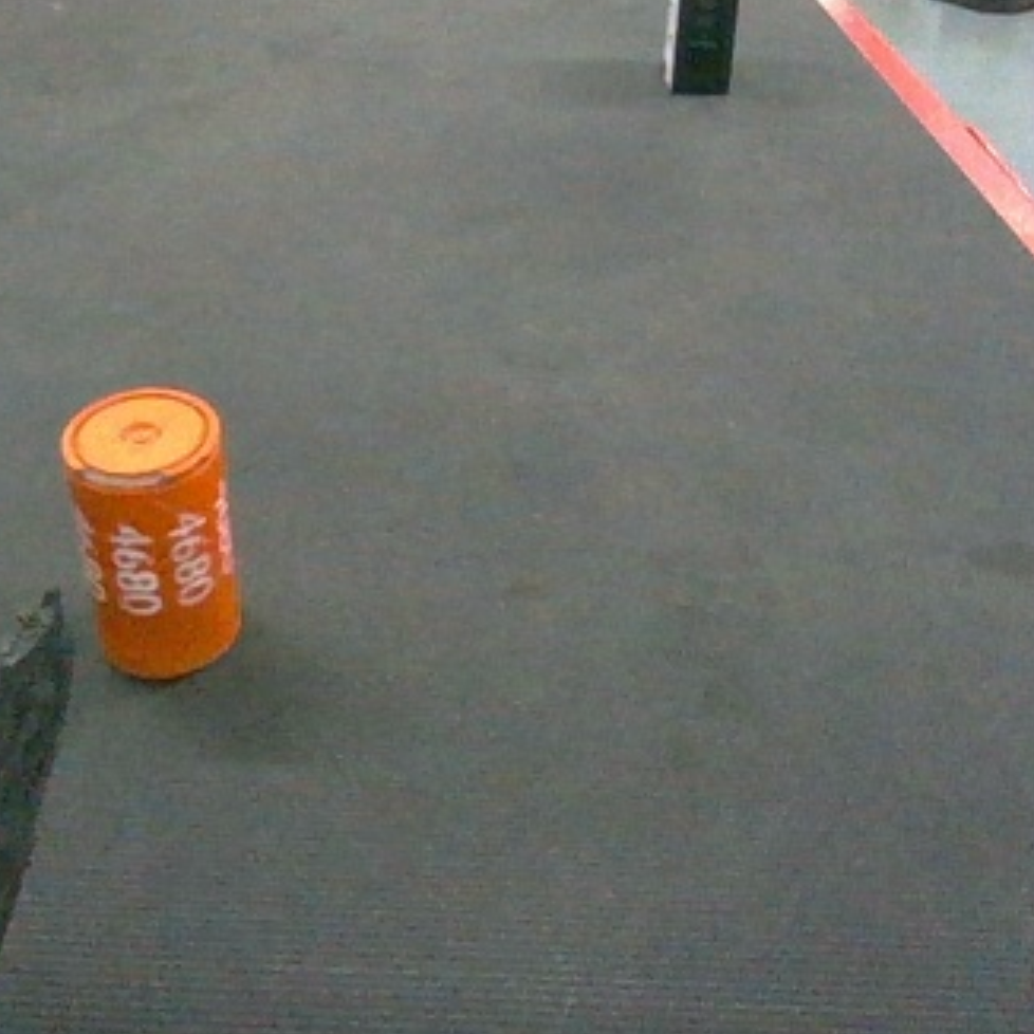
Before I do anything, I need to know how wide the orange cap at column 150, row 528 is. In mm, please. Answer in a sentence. The span of the orange cap at column 150, row 528 from edge to edge is 43 millimetres.
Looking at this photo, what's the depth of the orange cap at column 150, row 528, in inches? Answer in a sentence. From where the picture was taken, the orange cap at column 150, row 528 is about 14.4 inches away.
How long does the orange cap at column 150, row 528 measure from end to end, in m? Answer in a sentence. The estimated length of the orange cap at column 150, row 528 is 0.090 metres.
